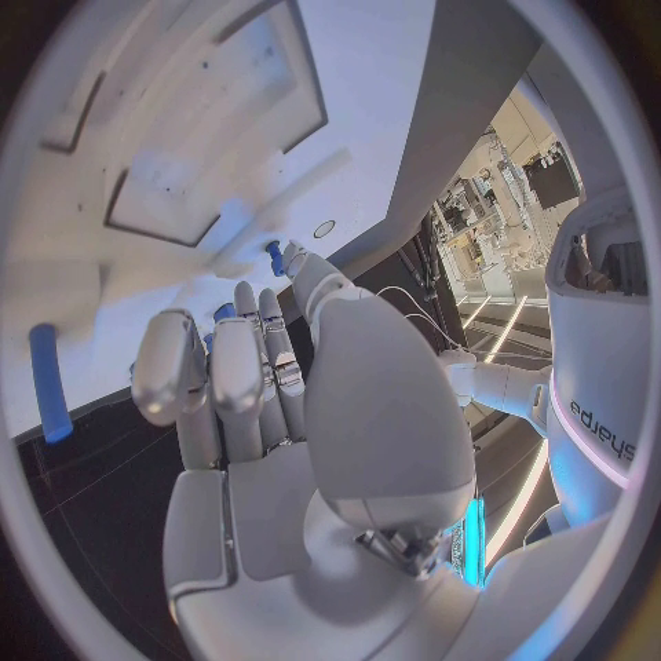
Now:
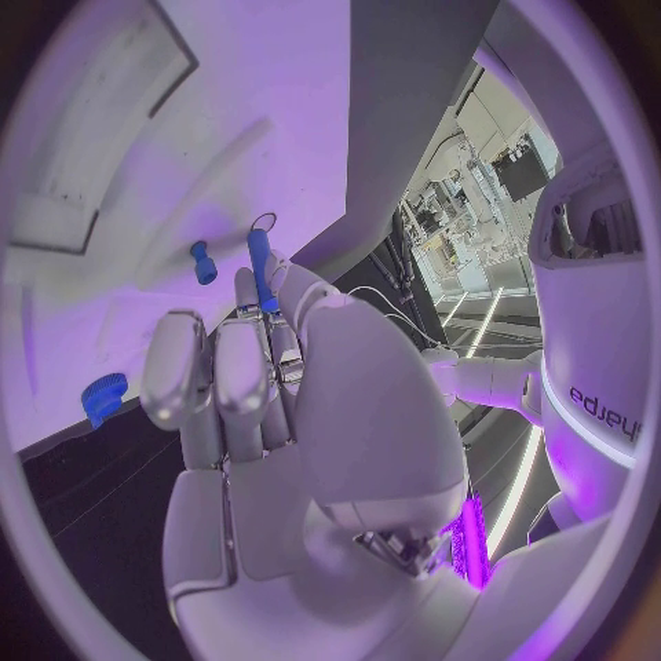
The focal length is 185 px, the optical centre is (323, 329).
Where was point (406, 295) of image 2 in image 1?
[431, 294]
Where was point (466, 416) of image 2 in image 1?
[479, 422]
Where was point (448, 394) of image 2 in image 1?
[462, 395]
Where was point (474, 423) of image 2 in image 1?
[486, 430]
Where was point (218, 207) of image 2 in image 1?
[294, 215]
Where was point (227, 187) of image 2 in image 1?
[305, 201]
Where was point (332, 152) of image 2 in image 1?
[385, 173]
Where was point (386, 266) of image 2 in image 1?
[413, 263]
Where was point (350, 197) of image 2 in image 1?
[391, 206]
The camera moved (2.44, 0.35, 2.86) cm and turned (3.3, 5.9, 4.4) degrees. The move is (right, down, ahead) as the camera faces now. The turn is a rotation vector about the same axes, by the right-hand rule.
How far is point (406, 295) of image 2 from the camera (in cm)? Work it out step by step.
Match in image 1: (431, 294)
Lens distortion: too large to triangulate
Depth by eye ≈ 63.8 cm
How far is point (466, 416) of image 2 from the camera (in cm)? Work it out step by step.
Match in image 1: (479, 422)
Lens distortion: too large to triangulate
Depth by eye ≈ 290.8 cm
